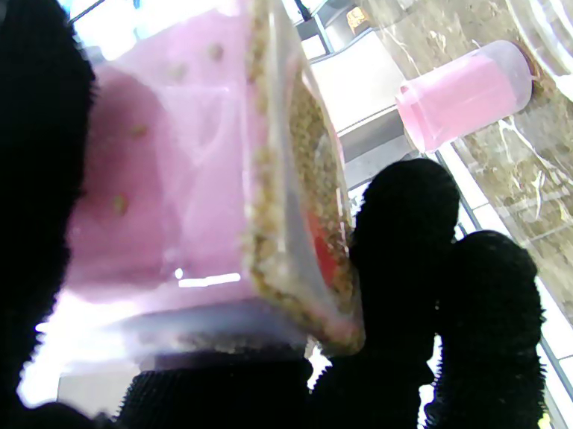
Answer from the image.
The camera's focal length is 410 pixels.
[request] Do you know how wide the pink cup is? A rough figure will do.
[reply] 0.06 m
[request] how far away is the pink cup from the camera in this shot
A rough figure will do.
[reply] 0.31 m
